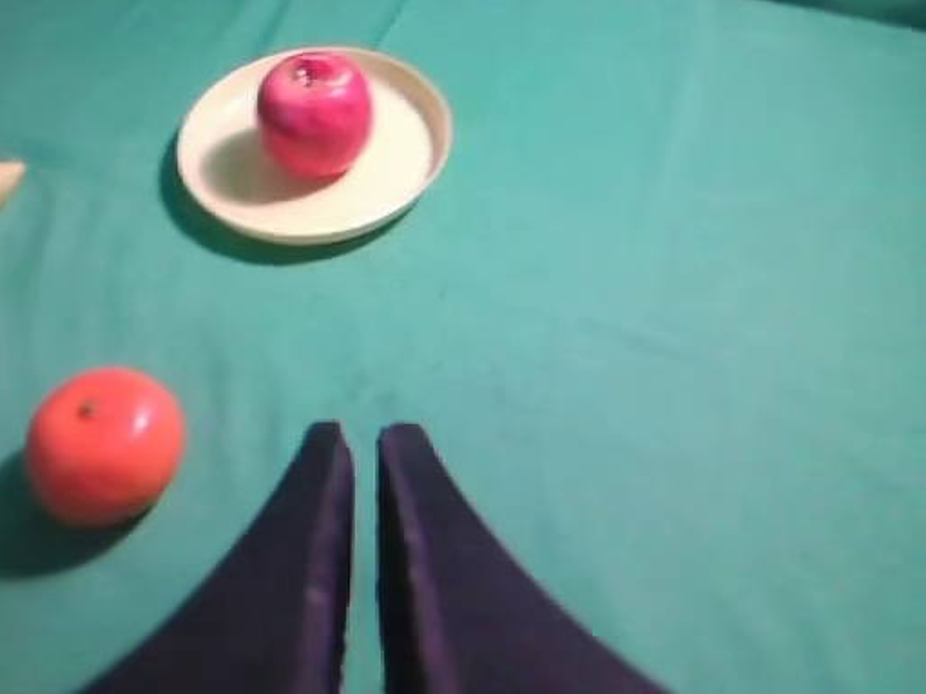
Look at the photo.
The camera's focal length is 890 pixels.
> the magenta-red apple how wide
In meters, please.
0.08
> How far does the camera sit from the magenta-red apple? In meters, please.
0.55
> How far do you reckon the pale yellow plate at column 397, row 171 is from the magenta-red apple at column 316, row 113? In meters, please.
0.09
